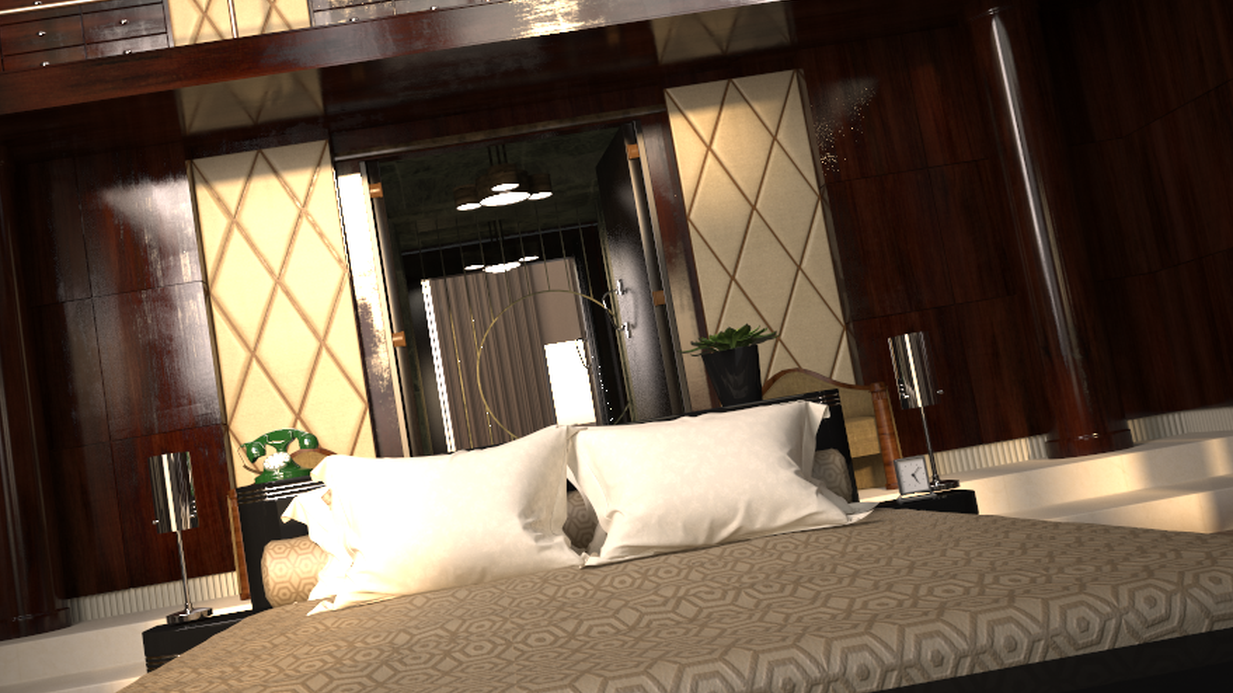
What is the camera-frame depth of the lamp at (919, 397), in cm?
306.0
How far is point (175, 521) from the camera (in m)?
2.867
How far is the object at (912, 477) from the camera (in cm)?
291.6
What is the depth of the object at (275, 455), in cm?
319.5
